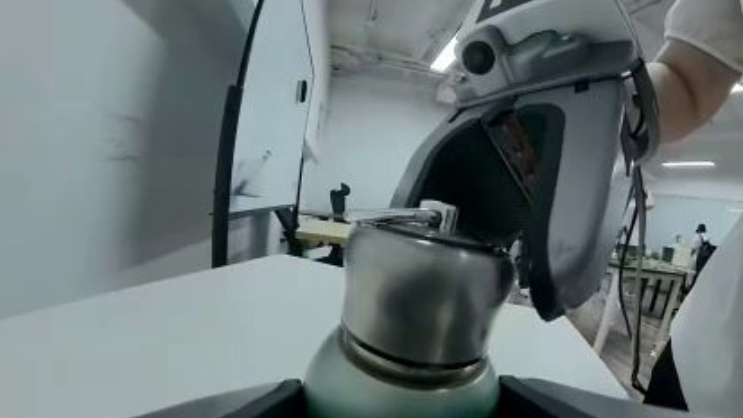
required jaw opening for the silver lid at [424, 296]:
5 cm
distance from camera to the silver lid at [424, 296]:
7 cm
